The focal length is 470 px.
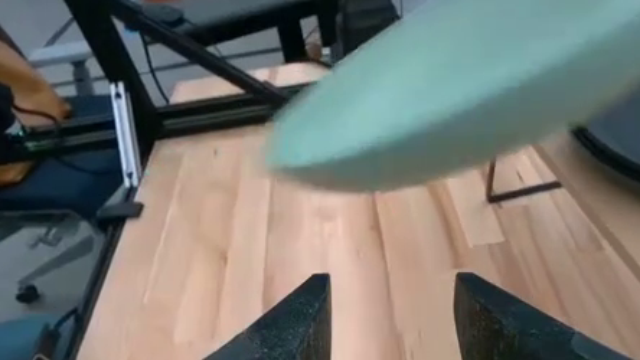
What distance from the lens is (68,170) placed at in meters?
1.251

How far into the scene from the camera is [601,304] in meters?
0.425

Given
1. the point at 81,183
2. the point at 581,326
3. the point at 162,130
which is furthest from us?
the point at 81,183

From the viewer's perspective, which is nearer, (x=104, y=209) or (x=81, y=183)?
(x=104, y=209)

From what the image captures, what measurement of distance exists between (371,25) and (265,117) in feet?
0.751

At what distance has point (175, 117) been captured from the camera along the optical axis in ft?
2.567

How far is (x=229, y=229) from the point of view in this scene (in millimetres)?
589

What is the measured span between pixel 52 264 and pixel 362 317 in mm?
1635

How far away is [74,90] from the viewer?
5.284 feet

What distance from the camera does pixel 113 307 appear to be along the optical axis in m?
0.529

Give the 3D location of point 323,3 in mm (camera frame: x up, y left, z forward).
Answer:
(363, -9, 988)

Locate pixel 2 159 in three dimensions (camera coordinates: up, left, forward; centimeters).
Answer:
(3.3, 51.3, 79.2)

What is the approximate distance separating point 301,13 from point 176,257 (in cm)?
62.3

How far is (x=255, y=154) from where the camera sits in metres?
0.695

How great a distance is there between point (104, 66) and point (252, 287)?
40.0cm

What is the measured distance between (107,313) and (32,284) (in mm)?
1444

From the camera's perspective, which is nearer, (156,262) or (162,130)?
(156,262)

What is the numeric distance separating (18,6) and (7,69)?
3.008m

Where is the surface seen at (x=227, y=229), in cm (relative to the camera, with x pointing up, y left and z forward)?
(-6.3, 11.5, 59.0)

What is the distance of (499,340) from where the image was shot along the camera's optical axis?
7.7cm

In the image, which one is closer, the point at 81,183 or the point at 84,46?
the point at 81,183

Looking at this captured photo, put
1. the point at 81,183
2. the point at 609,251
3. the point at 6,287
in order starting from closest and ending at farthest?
the point at 609,251 < the point at 81,183 < the point at 6,287

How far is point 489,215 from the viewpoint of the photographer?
534 millimetres
